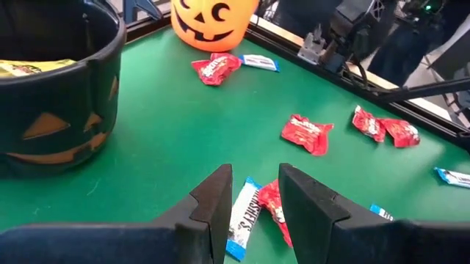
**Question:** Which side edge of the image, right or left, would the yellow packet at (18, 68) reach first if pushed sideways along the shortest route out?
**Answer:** left

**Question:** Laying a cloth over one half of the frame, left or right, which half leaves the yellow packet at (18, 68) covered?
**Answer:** left

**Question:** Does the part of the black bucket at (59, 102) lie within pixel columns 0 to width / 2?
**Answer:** yes

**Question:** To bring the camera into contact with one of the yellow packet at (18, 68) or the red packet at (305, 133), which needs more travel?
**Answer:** the red packet

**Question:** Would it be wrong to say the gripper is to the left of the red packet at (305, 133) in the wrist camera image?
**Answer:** no

